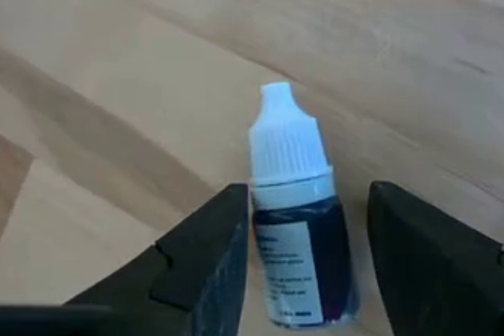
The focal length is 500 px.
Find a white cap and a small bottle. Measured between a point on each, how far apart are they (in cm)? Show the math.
White cap: at (286, 141), depth ≈ 10.1 cm
Small bottle: at (300, 226), depth ≈ 9.9 cm
Difference across the image ≈ 1.7 cm
Depth difference = 10.1 - 9.9 = 0.2 cm
Total distance = √(difference across the image² + depth difference²) = √(1.7² + 0.2²) = 1.7 cm
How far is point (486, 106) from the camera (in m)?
0.101
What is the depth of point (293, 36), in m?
0.111
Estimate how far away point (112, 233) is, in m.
0.124
